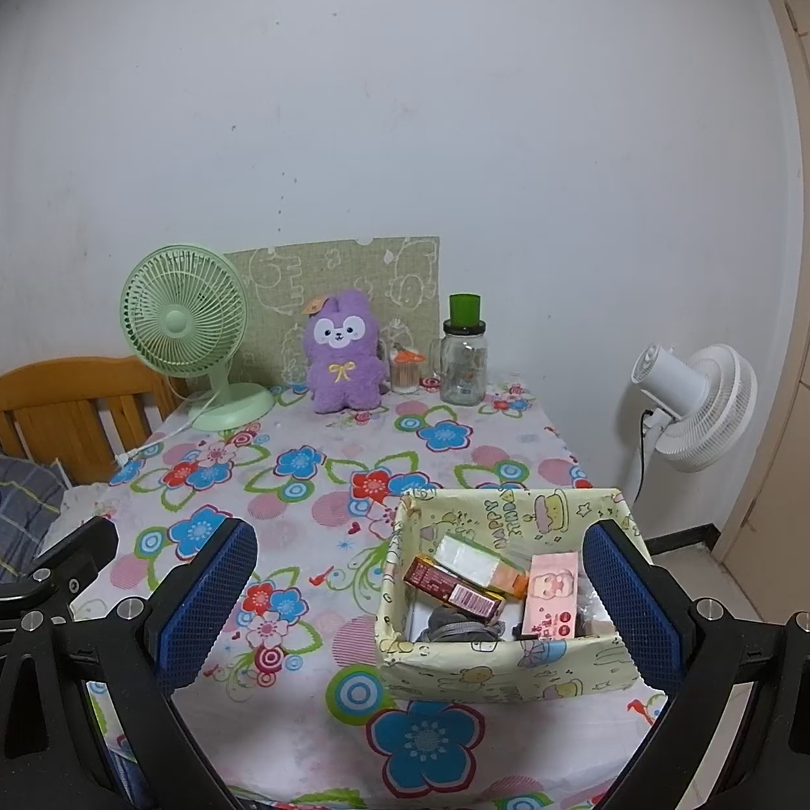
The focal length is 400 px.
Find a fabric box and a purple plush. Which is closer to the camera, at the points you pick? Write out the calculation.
Fabric box: pixel (507, 664), depth ≈ 19.5 cm
Purple plush: pixel (345, 354), depth ≈ 66.5 cm
Comparison: 19.5 < 66.5
Closer to the camera: fabric box
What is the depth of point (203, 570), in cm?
8.0
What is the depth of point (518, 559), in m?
0.349
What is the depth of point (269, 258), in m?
0.692
